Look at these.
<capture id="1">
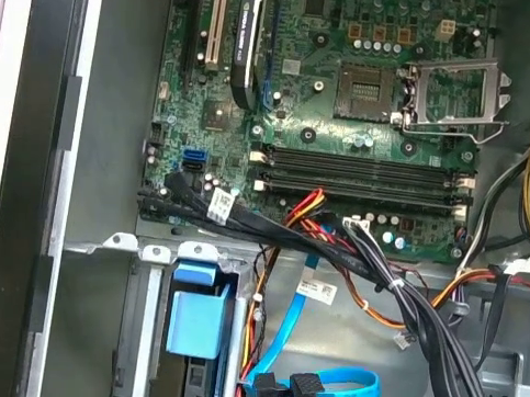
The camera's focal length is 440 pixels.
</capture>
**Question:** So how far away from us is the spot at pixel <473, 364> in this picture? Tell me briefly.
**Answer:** I'd say 23.9 cm.

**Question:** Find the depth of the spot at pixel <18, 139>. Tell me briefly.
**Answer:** Its depth is about 17.6 cm.

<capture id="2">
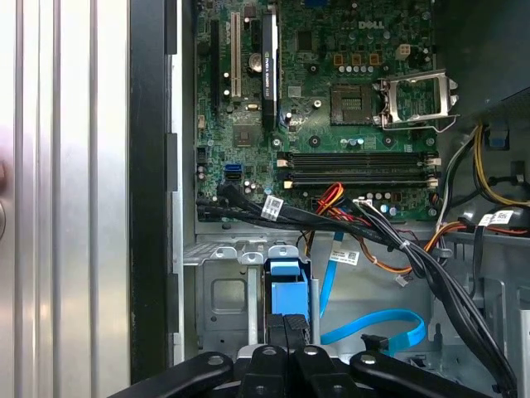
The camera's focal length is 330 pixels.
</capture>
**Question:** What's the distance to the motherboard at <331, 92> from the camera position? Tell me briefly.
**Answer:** Estimated at 33.4 cm.

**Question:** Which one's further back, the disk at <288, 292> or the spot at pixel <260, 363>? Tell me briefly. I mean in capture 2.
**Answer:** The disk at <288, 292> sits farther back.

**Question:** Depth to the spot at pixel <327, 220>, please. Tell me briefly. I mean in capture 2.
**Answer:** That's 25.8 cm.

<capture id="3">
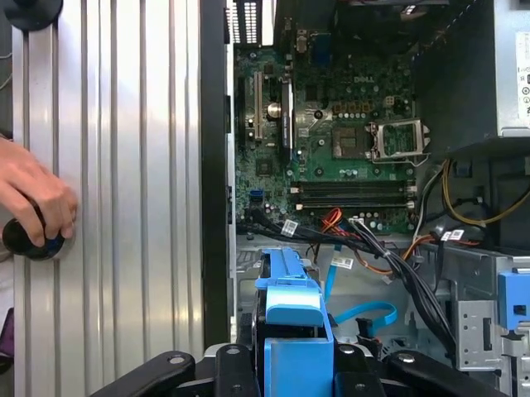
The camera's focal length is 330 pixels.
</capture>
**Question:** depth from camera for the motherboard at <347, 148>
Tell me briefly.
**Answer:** Roughly 42.6 cm from the viewpoint.

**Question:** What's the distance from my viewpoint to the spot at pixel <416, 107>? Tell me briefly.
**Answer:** Close to 42.6 cm.

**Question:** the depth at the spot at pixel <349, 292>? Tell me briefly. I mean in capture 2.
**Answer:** Somewhere near 34.6 cm.

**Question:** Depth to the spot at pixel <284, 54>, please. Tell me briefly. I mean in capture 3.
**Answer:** About 42.9 cm from the camera.

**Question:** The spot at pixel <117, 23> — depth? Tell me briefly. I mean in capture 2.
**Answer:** Maybe 35.4 cm.

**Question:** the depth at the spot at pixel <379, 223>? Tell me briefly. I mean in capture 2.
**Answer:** Looks like 27.6 cm.

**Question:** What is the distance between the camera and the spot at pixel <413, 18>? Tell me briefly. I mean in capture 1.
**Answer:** Maybe 33.9 cm.

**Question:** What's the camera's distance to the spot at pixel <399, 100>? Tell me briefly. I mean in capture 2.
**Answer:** Roughly 33.5 cm.

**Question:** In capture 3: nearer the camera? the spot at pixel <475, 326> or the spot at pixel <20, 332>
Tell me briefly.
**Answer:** The spot at pixel <475, 326>, I think.

